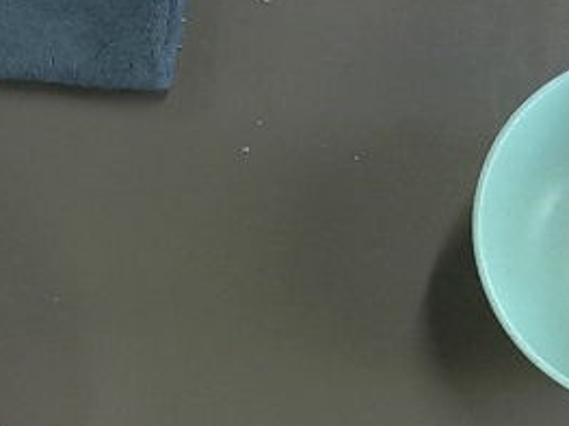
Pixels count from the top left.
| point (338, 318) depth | 0.409 meters |
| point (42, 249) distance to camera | 0.431 meters |
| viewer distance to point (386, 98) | 0.430 meters |
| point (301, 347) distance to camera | 0.408 meters |
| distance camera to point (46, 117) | 0.446 meters |
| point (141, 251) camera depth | 0.426 meters |
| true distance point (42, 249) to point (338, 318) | 0.127 meters |
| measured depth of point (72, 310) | 0.423 meters |
